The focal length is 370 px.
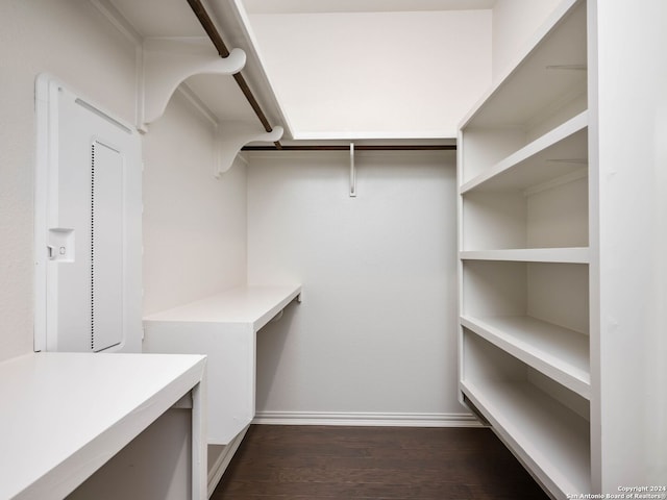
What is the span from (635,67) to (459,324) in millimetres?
1229

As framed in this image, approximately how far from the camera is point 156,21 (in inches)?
39.8

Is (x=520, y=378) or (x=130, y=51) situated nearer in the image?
(x=130, y=51)

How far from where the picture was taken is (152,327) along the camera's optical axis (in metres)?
1.07

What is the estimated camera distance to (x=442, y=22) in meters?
2.19

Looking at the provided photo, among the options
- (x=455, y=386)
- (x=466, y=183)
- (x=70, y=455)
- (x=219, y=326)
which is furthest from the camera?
(x=455, y=386)

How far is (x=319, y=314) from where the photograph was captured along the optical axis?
2.21 meters

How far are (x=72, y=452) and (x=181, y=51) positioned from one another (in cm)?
108

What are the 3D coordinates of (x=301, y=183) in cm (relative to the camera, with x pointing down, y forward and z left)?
(-40, 222, 19)

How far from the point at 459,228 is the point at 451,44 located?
4.01ft

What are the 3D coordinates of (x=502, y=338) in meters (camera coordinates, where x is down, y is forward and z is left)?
(0.30, 1.25, -0.58)

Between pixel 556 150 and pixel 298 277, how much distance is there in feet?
5.03

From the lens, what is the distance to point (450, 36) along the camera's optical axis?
2191 millimetres

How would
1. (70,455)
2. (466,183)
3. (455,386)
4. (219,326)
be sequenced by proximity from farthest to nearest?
(455,386), (466,183), (219,326), (70,455)

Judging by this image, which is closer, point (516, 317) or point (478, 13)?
point (516, 317)

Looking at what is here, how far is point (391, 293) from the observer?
219 cm

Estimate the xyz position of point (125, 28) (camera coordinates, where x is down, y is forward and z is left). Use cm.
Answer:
(-62, 102, 58)

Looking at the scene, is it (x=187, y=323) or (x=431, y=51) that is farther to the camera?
(x=431, y=51)

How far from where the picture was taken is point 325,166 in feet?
7.24

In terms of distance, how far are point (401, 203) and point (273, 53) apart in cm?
121

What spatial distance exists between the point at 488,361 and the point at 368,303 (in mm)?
731

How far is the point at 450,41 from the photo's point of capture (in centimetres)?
219

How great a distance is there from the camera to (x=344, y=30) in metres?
2.22
